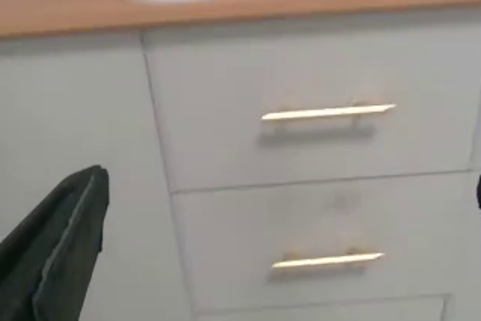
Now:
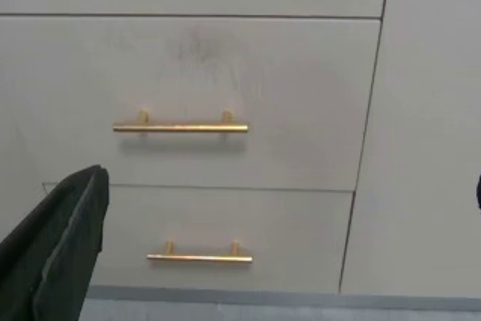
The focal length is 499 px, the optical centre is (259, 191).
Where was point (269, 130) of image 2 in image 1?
[385, 254]
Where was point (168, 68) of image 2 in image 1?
[316, 219]
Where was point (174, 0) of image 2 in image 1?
[328, 174]
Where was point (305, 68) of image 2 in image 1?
[416, 209]
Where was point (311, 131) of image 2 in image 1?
[416, 252]
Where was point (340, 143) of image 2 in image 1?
[437, 259]
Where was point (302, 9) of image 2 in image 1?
[416, 171]
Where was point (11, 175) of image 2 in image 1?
[171, 312]
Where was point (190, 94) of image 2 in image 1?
[329, 235]
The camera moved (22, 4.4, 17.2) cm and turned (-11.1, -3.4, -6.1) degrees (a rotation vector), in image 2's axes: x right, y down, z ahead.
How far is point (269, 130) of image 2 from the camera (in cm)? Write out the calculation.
Same point in image 1: (385, 254)
Lens distortion: small
With the camera's turn undone = (385, 254) rotated by (11.1, 3.4, 6.1) degrees = (414, 172)
Shift in x = 414 − 269 = 145 px
Pixels from centre = 414 − 259 = 155 px
Depth = (focal length × move right − pixels from centre × move ahead) / shift = (499 × 22 − 155 × 17.2) / 145 = (10978 − 2666) / 145 = 8312 / 145 = 57.3 cm
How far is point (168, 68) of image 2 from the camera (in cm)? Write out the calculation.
Same point in image 1: (316, 219)
Lens distortion: small
With the camera's turn undone = (316, 219) rotated by (11.1, 3.4, 6.1) degrees = (349, 129)
Shift in x = 349 − 168 = 181 px
Pixels from centre = 349 − 259 = 90 px
Depth = (focal length × move right − pixels from centre × move ahead) / shift = (499 × 22 − 90 × 17.2) / 181 = (10978 − 1548) / 181 = 9430 / 181 = 52.1 cm
